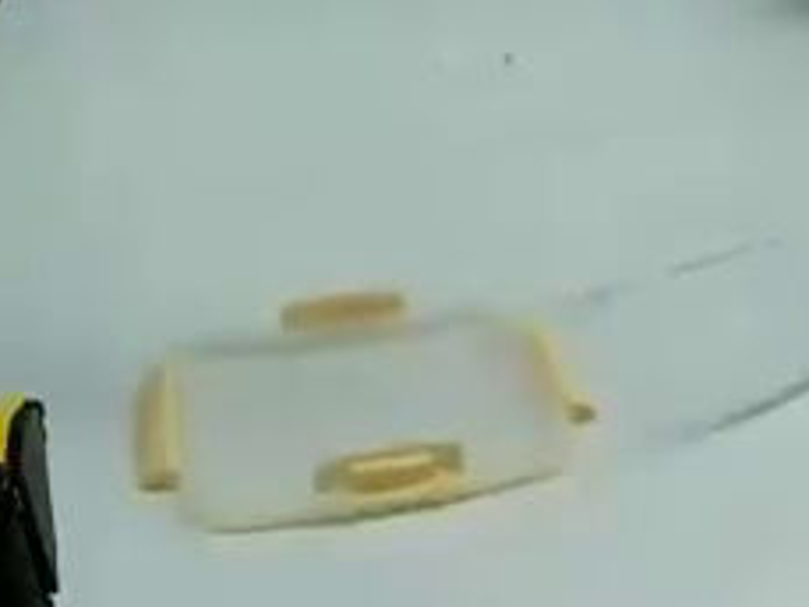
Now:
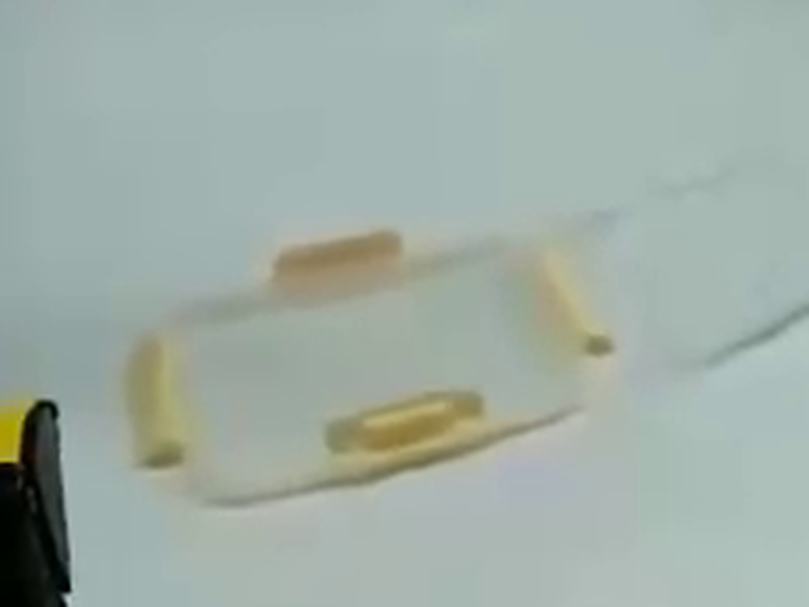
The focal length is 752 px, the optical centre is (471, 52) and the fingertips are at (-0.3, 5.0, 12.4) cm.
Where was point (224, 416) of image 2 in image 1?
[220, 448]
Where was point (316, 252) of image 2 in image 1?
[322, 304]
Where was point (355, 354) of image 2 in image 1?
[349, 401]
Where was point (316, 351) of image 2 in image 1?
[312, 394]
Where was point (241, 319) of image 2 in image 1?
[244, 358]
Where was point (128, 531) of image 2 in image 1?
[126, 550]
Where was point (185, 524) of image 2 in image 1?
[178, 547]
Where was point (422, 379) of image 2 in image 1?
[411, 431]
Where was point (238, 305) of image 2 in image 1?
[243, 345]
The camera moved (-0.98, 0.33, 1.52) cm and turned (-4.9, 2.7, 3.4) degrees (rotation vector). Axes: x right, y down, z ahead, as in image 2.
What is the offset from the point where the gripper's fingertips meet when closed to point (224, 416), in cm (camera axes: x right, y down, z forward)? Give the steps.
Match in image 1: (220, 448)
Lens distortion: too large to triangulate
Depth by eye: about 27.4 cm
Right of the camera: about -10.3 cm
Down from the camera: about 15.1 cm
From the fingertips = (right, down, depth) - fingertips = (-10.3, 15.1, 27.4) - (-0.3, 5.0, 12.4) = (-10.0, 10.1, 15.0) cm
Would the fingertips close on that exact spot? no
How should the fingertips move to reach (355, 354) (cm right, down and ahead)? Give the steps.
Match in image 1: (349, 401)
Lens distortion: too large to triangulate
Depth by eye: about 30.9 cm
Right of the camera: about -5.1 cm
Down from the camera: about 13.3 cm
From the fingertips = (right, down, depth) - fingertips = (-5.1, 13.3, 30.9) - (-0.3, 5.0, 12.4) = (-4.8, 8.3, 18.5) cm
Would the fingertips close on that exact spot? no
